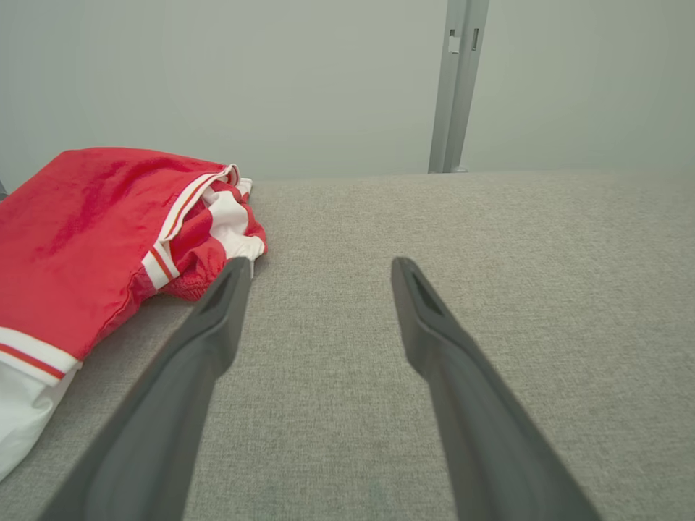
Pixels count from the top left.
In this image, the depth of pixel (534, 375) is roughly 20.2 centimetres.
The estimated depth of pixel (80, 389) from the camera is 18.8 centimetres.
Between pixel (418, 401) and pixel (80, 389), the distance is 18.9 centimetres.
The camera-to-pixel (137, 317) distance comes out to 23.1 centimetres.
